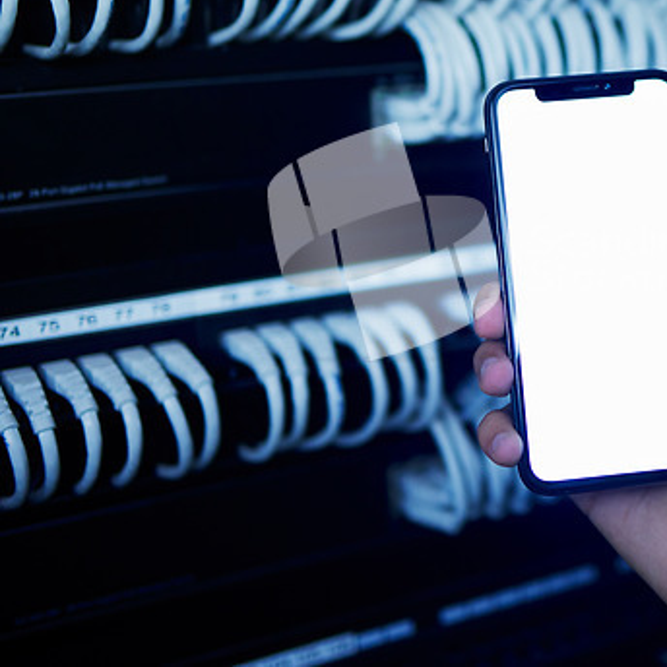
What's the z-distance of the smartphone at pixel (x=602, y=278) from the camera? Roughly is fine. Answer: around 624 millimeters
